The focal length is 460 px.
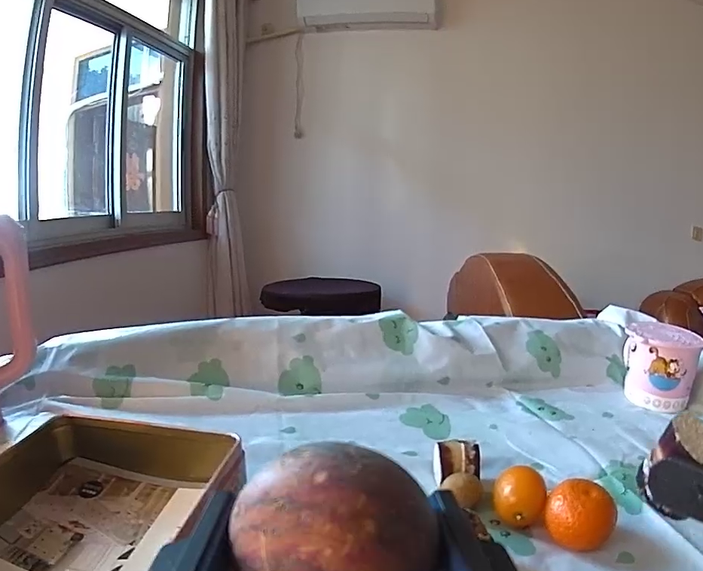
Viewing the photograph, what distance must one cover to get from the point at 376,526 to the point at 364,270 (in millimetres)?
2550

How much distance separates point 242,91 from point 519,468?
275.6 centimetres

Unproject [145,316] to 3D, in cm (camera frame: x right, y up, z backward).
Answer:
(-87.3, -10.2, -182.8)

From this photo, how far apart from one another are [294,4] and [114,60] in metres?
1.29

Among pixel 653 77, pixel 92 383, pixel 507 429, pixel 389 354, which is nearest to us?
pixel 507 429

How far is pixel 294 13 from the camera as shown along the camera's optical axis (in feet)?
8.09

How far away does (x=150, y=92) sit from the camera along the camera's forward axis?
197.6cm

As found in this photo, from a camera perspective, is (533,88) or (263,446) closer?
(263,446)

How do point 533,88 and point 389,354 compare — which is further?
point 533,88

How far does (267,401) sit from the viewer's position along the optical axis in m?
0.41

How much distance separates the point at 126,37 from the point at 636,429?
85.63 inches

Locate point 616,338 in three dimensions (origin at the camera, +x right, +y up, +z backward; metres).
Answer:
(0.356, -0.054, -0.543)

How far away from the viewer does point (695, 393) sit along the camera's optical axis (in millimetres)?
431

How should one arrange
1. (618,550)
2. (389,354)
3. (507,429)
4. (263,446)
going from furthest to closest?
(389,354) → (507,429) → (263,446) → (618,550)

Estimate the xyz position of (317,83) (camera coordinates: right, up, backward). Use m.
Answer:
(-0.184, 1.209, -2.539)

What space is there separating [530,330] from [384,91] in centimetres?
230.1

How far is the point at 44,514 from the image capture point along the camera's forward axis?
21.6cm

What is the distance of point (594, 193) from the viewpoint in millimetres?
2397

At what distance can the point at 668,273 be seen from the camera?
237.0 cm

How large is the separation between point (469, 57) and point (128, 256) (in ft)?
6.89

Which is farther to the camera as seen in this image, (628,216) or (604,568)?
(628,216)

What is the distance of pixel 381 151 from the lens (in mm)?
2548

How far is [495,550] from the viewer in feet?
0.27
